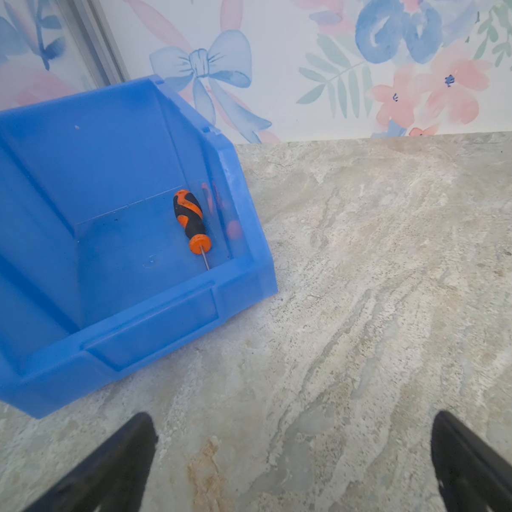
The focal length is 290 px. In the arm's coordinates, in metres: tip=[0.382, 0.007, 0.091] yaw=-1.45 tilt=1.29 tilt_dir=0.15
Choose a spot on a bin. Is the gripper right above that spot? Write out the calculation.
Bin: at (23, 377)
Going straight down, the gripper lands at: (308, 488)
Error right in the picture ≈ -0.136 m
Error up in the picture ≈ 0.034 m
Picture right, in the arm's axes = (cos(yaw), sin(yaw)) = (cos(-1.45), sin(-1.45)) = (0.121, -0.993)
Picture up, in the arm's axes = (-sin(yaw), cos(yaw)) = (0.993, 0.121)
Move = error right × picture right + error up × picture up = -0.136 × (0.121, -0.993) + 0.034 × (0.993, 0.121) = (0.017, 0.139) m
Target = tip + move = (0.382, 0.007) + (0.017, 0.139) = (0.399, 0.146) m
Distance to move = √(0.017² + 0.139²) = 0.140 m
Lined up (within 0.02 m)? 0.140 ≥ 0.02, so no
